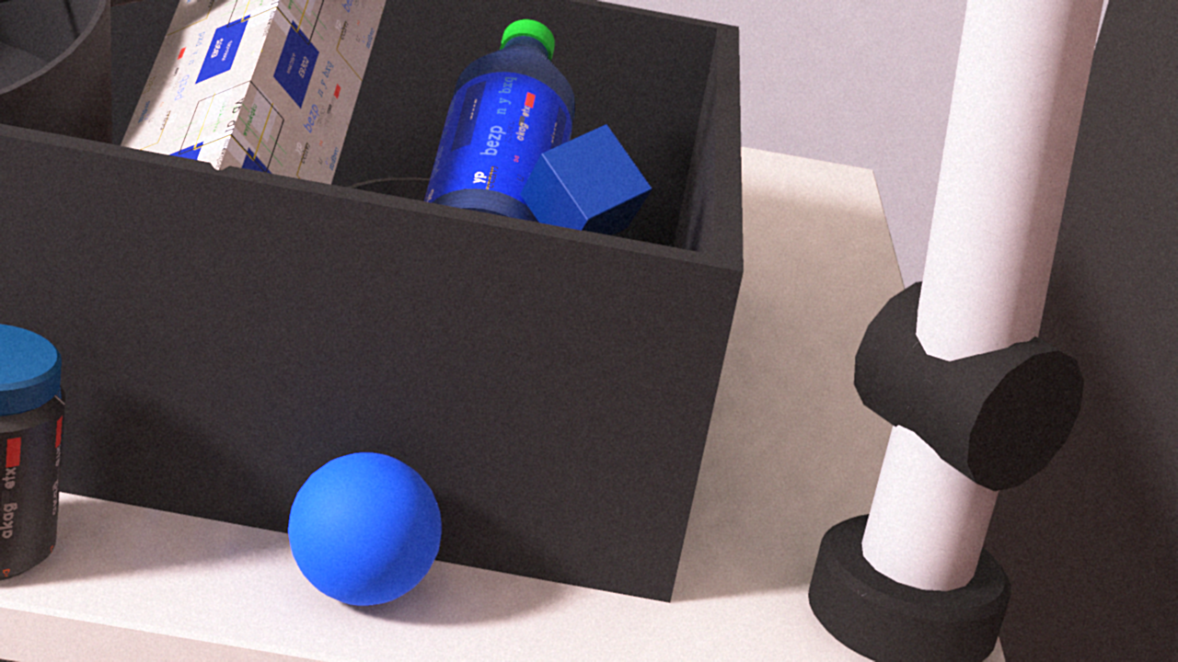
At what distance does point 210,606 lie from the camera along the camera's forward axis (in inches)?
33.21

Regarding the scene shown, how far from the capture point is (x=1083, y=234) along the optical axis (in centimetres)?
144.3

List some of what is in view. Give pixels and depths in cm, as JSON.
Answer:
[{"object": "ball", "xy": [364, 529], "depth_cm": 82.6}]

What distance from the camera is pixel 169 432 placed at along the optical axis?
0.890 meters

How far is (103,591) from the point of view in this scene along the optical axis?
2.755ft

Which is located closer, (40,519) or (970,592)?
(40,519)

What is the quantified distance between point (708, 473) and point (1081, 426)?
1.430 feet

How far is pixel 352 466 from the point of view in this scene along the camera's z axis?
84.1cm

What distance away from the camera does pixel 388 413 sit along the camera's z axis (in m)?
0.878

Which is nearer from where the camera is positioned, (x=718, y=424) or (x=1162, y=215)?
(x=718, y=424)

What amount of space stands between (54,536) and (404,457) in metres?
0.157

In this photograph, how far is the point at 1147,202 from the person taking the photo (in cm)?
130.3

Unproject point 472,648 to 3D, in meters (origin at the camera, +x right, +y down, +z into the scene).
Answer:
(-0.051, 0.138, 0.848)

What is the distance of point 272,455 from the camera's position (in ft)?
2.923

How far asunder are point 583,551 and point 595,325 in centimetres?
11.4

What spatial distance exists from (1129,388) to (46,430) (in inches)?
29.06

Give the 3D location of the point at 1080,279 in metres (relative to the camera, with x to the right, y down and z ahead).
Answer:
(0.360, -0.037, 1.430)

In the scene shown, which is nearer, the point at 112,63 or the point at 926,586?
the point at 926,586
